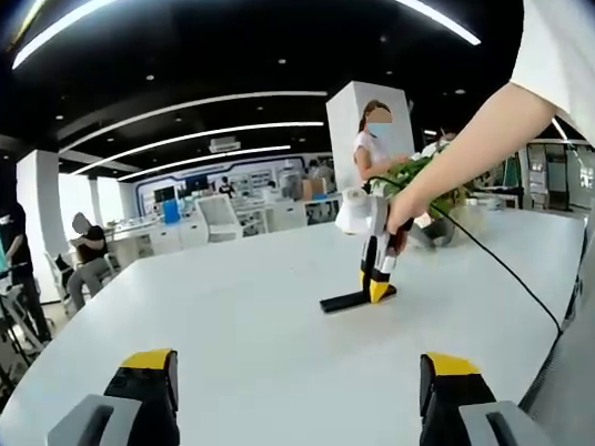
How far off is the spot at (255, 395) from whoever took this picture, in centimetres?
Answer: 22 centimetres.
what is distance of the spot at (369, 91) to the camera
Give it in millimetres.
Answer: 2850 millimetres.
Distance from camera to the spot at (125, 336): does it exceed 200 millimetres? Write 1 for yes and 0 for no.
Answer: 1
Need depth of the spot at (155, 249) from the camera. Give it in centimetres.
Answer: 238 centimetres.
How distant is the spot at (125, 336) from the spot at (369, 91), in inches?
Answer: 140 inches.
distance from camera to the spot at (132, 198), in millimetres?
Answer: 4623 millimetres.
